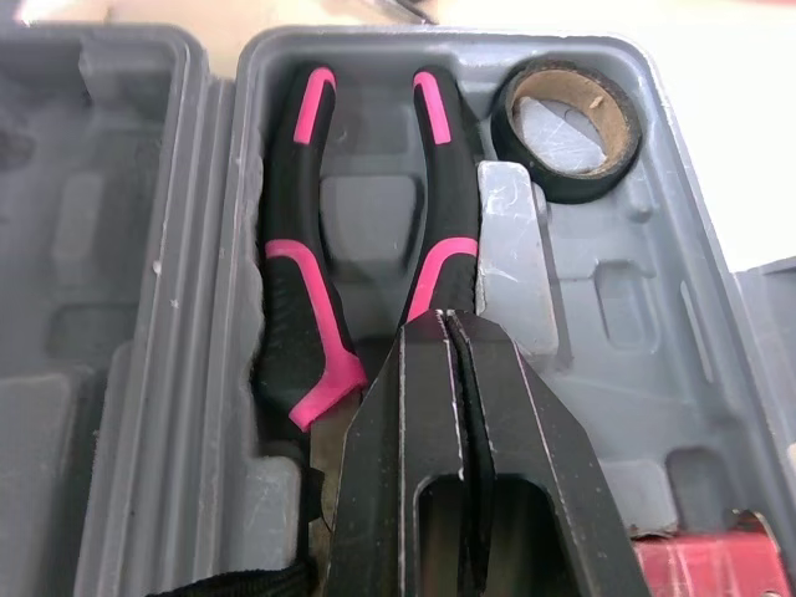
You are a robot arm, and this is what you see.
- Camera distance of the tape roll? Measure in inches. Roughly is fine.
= 5
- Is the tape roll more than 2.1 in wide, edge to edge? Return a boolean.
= False
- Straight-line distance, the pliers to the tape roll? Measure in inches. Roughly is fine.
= 3
